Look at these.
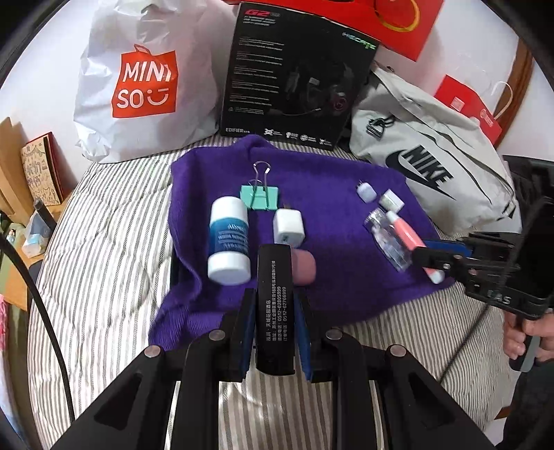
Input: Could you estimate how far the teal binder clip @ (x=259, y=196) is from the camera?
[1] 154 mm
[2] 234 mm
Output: 2
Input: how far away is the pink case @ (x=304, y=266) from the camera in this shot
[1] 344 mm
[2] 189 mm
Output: 2
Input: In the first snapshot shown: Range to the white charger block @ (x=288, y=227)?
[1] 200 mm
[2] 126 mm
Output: 1
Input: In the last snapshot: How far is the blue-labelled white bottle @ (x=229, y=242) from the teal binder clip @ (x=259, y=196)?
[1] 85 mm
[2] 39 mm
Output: 1
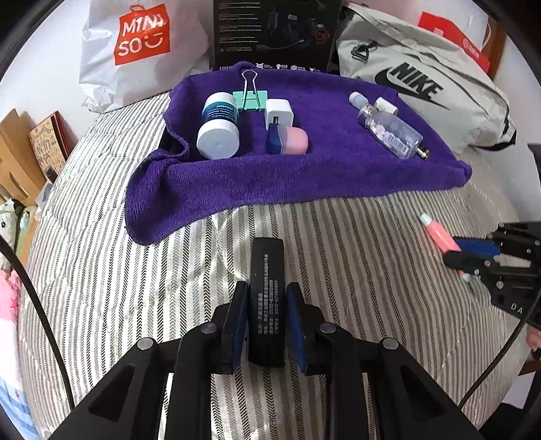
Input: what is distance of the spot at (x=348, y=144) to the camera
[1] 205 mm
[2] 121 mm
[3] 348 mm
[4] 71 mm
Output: 1
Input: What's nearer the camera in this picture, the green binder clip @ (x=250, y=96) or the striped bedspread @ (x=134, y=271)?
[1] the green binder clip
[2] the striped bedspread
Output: 2
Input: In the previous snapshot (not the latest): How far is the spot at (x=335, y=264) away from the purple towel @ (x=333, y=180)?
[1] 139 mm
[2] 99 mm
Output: 1
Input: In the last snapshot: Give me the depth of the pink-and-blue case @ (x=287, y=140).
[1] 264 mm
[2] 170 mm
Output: 2
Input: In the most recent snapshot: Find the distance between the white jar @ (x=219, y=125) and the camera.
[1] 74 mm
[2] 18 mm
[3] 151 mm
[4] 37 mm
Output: 3
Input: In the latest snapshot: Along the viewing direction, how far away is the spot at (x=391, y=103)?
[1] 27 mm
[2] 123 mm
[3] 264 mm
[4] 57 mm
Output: 3
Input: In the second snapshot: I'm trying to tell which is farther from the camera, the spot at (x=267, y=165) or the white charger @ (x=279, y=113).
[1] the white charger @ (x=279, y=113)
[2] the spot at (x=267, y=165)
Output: 1
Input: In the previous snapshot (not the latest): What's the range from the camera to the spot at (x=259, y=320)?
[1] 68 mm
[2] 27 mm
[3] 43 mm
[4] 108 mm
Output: 4
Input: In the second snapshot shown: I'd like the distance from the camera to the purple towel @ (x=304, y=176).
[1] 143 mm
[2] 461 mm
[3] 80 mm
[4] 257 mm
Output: 1
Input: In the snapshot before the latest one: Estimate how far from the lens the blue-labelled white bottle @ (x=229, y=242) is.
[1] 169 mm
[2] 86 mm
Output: 1
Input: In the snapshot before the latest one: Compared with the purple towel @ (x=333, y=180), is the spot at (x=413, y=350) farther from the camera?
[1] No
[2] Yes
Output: 1
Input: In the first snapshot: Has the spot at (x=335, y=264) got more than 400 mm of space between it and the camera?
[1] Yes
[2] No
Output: 2
